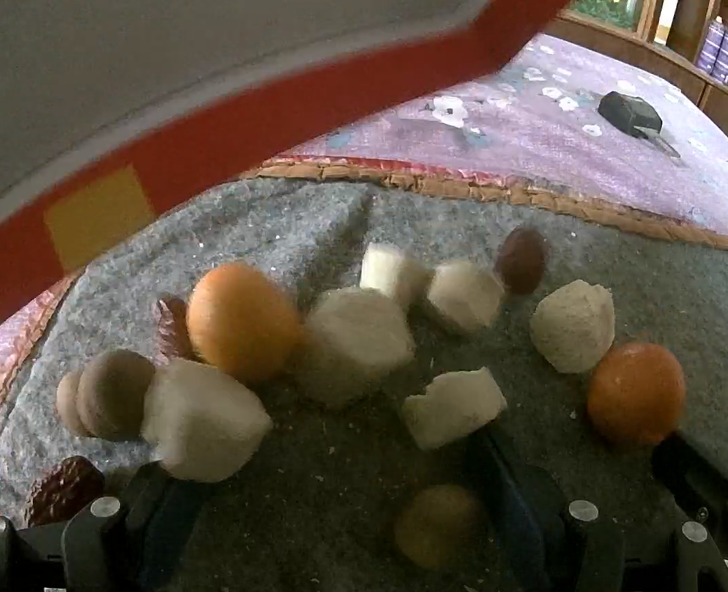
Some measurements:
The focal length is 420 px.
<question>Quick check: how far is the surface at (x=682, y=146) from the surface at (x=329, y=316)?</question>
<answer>Just about 40.3 cm.</answer>
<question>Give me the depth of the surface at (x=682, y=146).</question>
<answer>It's about 30.2 cm away.</answer>
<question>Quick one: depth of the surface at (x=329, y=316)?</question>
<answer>That's 11.0 cm.</answer>
